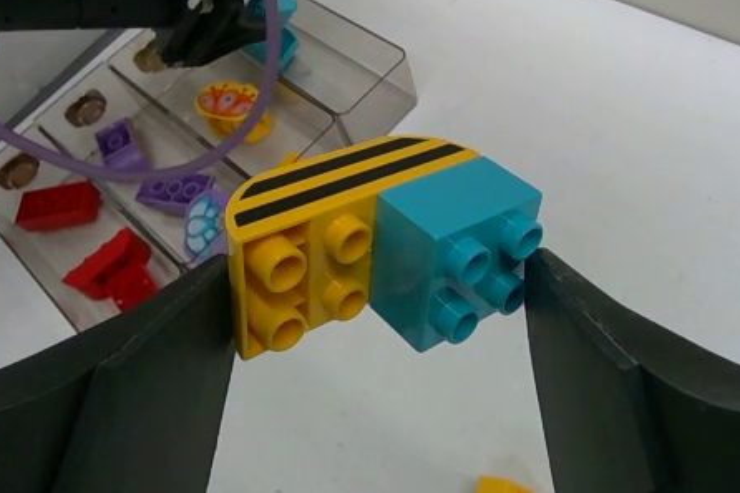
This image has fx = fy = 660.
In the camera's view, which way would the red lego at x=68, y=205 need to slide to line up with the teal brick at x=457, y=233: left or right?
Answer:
Right.
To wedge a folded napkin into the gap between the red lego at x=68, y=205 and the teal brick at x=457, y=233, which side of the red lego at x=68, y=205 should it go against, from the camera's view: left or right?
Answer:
Right.
